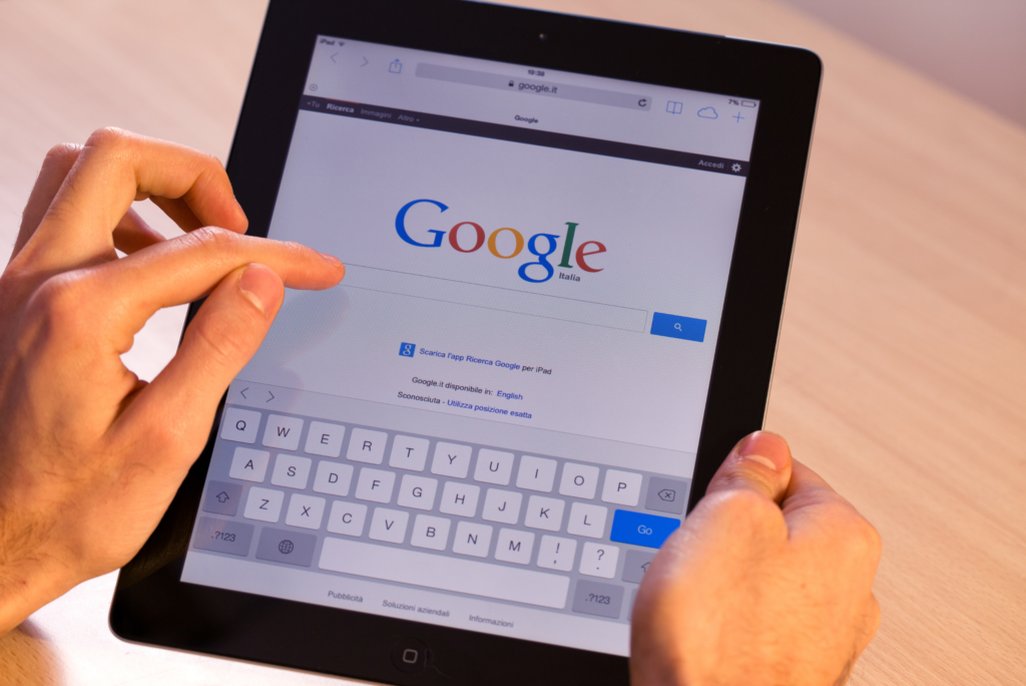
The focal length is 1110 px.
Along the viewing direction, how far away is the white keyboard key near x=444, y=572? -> 35.1 cm
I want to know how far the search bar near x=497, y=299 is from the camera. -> 36.8 cm
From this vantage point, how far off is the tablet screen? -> 36.5 cm
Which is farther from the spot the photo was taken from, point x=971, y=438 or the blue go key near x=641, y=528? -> Point x=971, y=438
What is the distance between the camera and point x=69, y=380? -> 32.1 cm
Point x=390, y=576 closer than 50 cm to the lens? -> Yes
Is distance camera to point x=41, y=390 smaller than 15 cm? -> No
